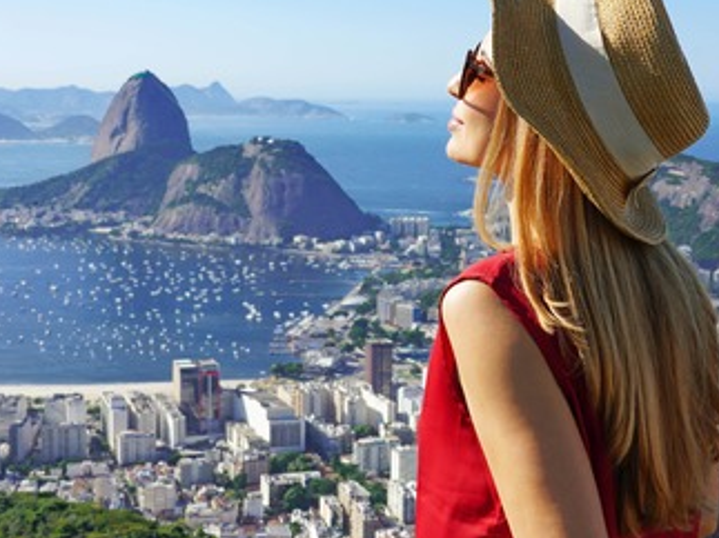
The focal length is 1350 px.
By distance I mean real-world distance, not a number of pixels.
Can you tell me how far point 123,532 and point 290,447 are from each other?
15607mm

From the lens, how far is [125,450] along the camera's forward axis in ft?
82.8

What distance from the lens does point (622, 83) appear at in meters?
1.25

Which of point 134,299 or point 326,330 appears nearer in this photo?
point 326,330

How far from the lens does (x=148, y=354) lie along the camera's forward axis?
41234mm

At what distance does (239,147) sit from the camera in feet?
236

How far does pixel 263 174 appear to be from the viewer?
6937 cm

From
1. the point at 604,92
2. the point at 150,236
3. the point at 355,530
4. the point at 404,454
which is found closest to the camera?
the point at 604,92

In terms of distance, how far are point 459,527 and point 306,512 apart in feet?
58.6

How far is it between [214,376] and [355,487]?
1136cm

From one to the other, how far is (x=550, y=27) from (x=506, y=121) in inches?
3.7

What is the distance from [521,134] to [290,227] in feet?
216

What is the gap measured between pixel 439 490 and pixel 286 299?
5003 cm

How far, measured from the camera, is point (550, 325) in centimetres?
120

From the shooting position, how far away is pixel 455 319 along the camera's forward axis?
1220 millimetres

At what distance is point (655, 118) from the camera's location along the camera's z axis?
1268 mm

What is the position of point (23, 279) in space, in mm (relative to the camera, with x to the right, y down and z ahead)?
(-14267, 428, 57230)

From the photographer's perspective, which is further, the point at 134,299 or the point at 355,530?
the point at 134,299

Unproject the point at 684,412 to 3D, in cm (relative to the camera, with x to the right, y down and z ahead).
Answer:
(31, 14, 130)

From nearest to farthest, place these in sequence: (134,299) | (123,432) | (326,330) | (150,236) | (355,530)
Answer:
(355,530)
(123,432)
(326,330)
(134,299)
(150,236)

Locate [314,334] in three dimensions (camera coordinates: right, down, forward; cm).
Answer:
(-138, 203, 4171)

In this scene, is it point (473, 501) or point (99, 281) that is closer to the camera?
point (473, 501)

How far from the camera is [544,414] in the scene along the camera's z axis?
3.86ft
